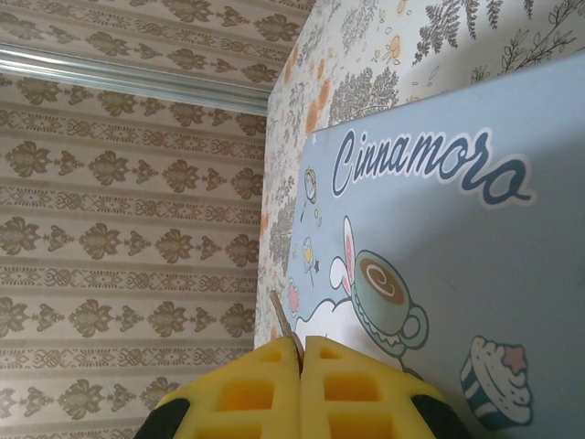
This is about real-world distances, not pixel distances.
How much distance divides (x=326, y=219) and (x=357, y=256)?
0.091 ft

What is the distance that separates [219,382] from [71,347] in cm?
71.8

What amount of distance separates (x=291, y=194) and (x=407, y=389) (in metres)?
0.42

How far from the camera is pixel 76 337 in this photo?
2.107 feet

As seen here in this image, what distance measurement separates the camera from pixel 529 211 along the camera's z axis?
0.06m

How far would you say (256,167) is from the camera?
0.77 m

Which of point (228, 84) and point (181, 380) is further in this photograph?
point (228, 84)

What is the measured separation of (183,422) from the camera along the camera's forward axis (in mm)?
56

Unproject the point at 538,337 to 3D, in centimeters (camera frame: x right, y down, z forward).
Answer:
(4.0, 1.9, 5.8)

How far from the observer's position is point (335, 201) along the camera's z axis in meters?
0.13

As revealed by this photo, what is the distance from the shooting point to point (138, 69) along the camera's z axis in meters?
0.69

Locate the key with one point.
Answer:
[281,314]

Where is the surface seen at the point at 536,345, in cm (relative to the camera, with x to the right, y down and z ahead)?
(4.0, 2.1, 5.9)

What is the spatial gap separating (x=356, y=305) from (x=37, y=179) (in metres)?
0.74

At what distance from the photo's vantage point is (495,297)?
0.07 m

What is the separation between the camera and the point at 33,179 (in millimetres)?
653

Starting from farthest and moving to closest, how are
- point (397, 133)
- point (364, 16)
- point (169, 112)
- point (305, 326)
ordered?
1. point (169, 112)
2. point (364, 16)
3. point (305, 326)
4. point (397, 133)
